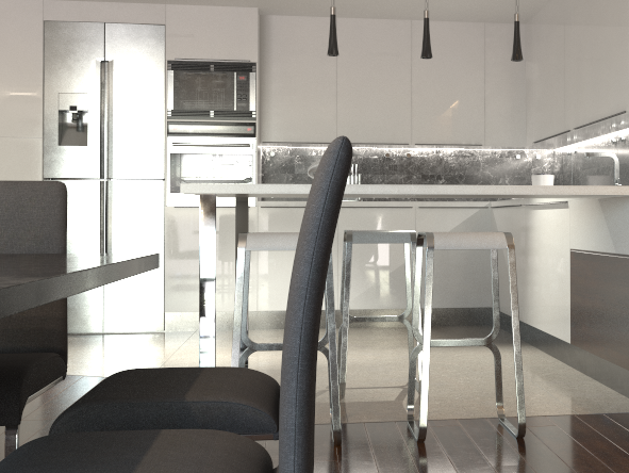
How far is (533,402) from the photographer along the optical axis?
14.1 ft

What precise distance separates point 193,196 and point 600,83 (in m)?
3.27

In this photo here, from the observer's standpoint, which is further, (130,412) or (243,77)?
(243,77)

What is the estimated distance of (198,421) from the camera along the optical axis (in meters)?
1.97

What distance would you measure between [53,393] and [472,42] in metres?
4.45

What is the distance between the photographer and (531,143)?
24.5 feet

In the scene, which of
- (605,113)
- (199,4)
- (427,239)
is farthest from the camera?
(199,4)

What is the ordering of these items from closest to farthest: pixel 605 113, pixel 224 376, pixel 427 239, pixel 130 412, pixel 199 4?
pixel 130 412 < pixel 224 376 < pixel 427 239 < pixel 605 113 < pixel 199 4

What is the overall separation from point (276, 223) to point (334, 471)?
4.28 meters

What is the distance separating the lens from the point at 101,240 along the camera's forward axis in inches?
293

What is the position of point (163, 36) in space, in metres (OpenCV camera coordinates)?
(-1.14, -1.53, 7.37)

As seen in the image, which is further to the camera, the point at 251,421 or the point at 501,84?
the point at 501,84

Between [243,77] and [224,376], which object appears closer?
[224,376]

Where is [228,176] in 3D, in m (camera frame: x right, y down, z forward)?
(-0.65, -0.47, 7.39)

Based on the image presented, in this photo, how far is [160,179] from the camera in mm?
7517

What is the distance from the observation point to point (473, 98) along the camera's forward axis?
7645 millimetres

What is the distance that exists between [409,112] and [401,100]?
11cm

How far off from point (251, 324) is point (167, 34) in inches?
90.9

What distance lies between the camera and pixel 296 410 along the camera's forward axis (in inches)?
50.3

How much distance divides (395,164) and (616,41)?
292cm

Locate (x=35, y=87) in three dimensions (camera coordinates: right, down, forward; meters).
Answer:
(-2.05, -1.11, 7.36)

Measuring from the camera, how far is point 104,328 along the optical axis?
739 cm

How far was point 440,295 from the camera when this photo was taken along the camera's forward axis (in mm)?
7415
